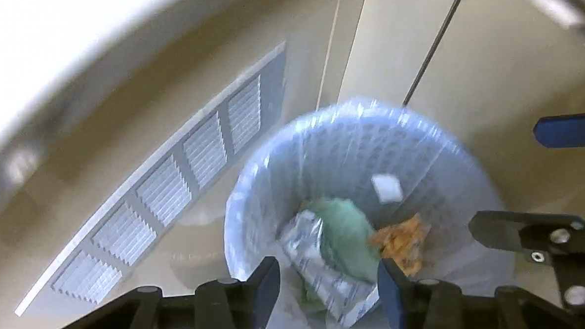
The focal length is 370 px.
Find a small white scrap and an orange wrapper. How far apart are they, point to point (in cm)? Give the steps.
Small white scrap: at (386, 188), depth ~ 41.7 cm
Orange wrapper: at (405, 244), depth ~ 40.2 cm
Difference across the image ~ 6.5 cm
Depth difference = 41.7 - 40.2 = 1.5 cm
Straight-line distance = sqrt(difference across the image**2 + depth difference**2) = sqrt(6.5**2 + 1.5**2) = 6.7 cm
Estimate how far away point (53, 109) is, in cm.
10.2
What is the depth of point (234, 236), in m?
0.27
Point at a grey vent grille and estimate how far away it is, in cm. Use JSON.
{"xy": [168, 185], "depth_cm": 21.2}
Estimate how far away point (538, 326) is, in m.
0.08
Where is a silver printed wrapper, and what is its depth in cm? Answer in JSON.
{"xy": [326, 283], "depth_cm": 40.9}
